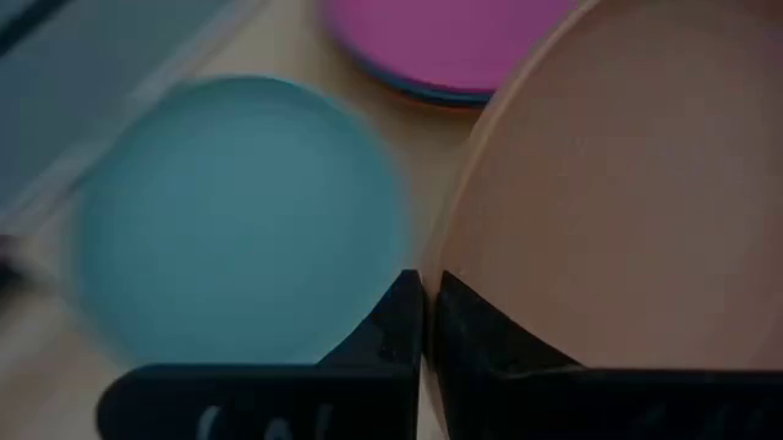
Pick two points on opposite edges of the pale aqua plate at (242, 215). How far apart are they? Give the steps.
Real size ≈ 18.0 cm
Edges: (77, 221), (404, 219)
Size in pixels = √((404 − 77)² + (221 − 219)²) = 327 px
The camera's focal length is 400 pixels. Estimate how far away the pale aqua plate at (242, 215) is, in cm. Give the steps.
Depth = focal length × real size ÷ size in pixels = 400 × 18.0 ÷ 327 = 22.0 cm
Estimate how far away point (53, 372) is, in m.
0.26
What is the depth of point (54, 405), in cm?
25.3
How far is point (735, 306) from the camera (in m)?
0.15
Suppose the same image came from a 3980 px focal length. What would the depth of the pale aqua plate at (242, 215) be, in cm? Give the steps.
Depth = focal length × real size ÷ size in pixels = 3980 × 18.0 ÷ 327 = 219.1 cm
